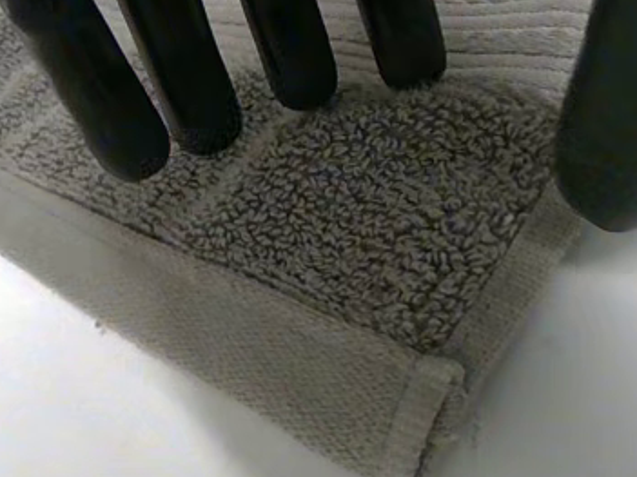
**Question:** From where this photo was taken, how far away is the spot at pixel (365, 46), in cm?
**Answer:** 16.1

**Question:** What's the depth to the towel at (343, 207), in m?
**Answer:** 0.138

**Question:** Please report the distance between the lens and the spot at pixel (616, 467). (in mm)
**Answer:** 91

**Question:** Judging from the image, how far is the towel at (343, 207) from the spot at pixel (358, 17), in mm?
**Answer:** 57

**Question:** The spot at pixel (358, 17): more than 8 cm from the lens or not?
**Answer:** Yes

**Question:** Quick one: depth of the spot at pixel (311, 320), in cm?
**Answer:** 12.6

